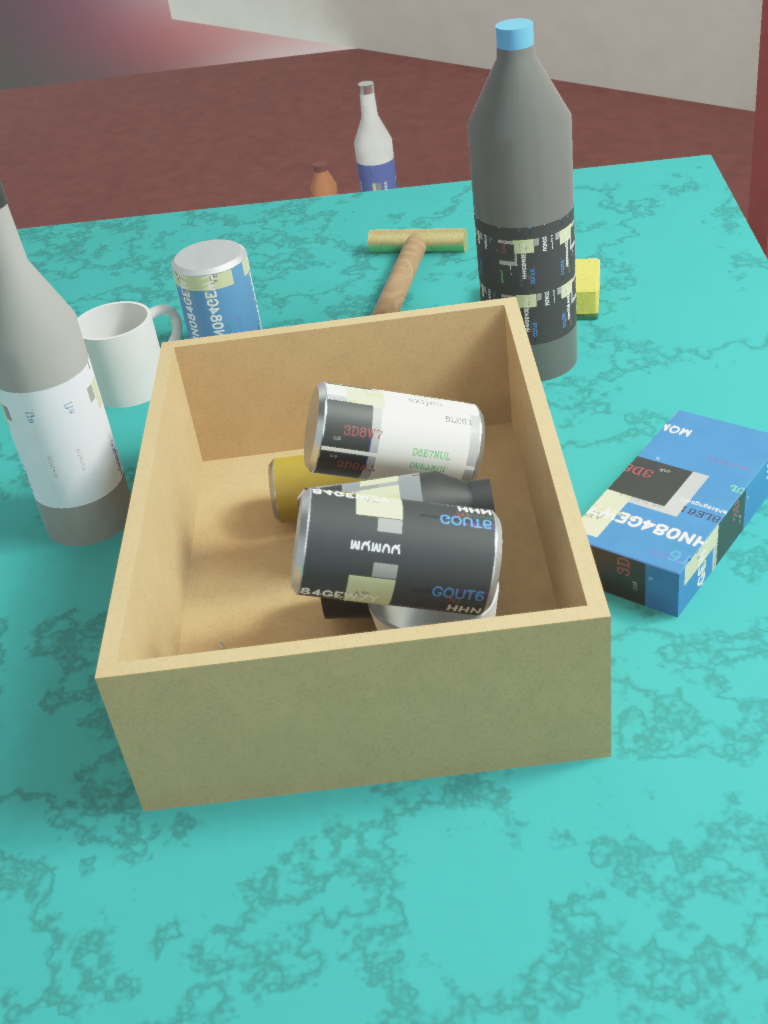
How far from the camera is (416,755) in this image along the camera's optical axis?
2.483 feet

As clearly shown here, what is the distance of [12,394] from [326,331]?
10.17 inches

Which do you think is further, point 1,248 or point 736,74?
point 736,74

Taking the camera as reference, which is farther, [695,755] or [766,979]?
[695,755]

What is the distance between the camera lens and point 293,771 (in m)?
0.760

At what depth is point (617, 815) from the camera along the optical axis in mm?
730

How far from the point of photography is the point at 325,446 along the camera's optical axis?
33.40 inches

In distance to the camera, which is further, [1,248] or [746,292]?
[746,292]

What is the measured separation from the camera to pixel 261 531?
0.992 metres

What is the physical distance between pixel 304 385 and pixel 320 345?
4.1cm

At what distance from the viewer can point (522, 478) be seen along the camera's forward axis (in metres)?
1.008

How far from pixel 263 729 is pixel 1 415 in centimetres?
59.8

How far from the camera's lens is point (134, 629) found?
2.511 ft

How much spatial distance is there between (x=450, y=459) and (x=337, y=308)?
47.5 cm

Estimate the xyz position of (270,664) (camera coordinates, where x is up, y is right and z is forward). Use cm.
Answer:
(-8.9, -6.6, 70.4)

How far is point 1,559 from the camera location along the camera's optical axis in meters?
1.009

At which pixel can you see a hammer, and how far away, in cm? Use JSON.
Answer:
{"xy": [410, 257], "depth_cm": 131.7}

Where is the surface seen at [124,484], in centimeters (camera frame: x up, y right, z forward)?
(2.3, -21.8, 101.8)
